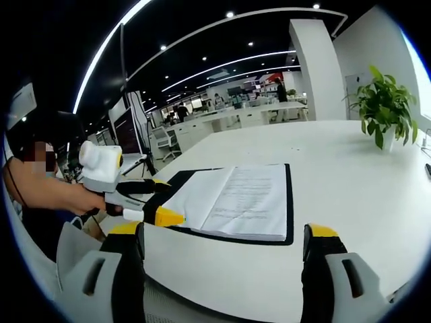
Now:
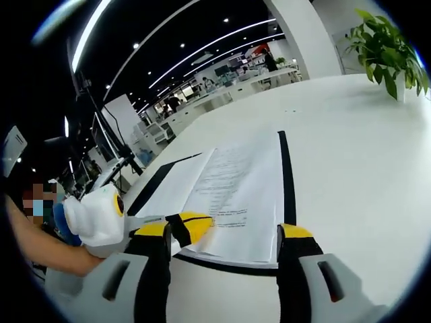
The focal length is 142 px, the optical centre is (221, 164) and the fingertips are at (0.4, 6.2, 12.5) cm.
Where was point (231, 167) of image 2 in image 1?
[250, 182]
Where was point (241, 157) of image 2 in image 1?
[258, 177]
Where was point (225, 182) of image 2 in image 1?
[247, 191]
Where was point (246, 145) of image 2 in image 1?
[261, 169]
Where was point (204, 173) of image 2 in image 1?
[228, 183]
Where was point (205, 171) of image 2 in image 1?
[229, 182]
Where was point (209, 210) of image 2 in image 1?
[236, 206]
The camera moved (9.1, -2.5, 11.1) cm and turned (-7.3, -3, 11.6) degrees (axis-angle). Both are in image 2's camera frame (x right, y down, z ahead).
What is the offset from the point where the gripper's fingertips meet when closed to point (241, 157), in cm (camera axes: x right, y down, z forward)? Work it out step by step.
Match in image 1: (258, 177)
Lens distortion: small
Corrected for the turn = (258, 177) rotated by (7.3, 3, -11.6) degrees = (266, 150)
Parallax in x = 266 - 241 = 25 px
Pixels from centre = 266 - 221 = 45 px
Depth = (focal length * move right - pixels from centre * move ahead) / parallax = (142 * 9.1 - 45 * 11.1) / 25 = (1292.2 - 499.5) / 25 = 792.7 / 25 = 31.7 cm
Right of the camera = (x - centre x) * depth / focal length = (241 - 221) * 31.7 / 142 = 4.5 cm
Down from the camera = (y - centre y) * depth / focal length = (157 - 164) * 31.7 / 142 = -1.6 cm
Offset = (right, down, depth) - fingertips = (4.5, -1.6, 31.7) - (0.4, 6.2, 12.5) = (4.1, -7.8, 19.2) cm
Between the fingers? no
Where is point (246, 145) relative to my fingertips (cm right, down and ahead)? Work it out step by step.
Match in image 1: (261, 169)
Lens distortion: small
Corrected for the turn = (261, 169) rotated by (7.3, 3, -11.6) degrees = (268, 142)
Parallax in x = 268 - 246 = 22 px
Pixels from centre = 268 - 221 = 47 px
Depth = (focal length * move right - pixels from centre * move ahead) / parallax = (142 * 9.1 - 47 * 11.1) / 22 = (1292.2 - 521.7) / 22 = 770.5 / 22 = 35.0 cm
Right of the camera ~ 6.4 cm
Down from the camera ~ -4.8 cm
Offset = (right, down, depth) - fingertips = (6.4, -4.8, 35.0) - (0.4, 6.2, 12.5) = (6.0, -11.0, 22.5) cm
Between the fingers? no
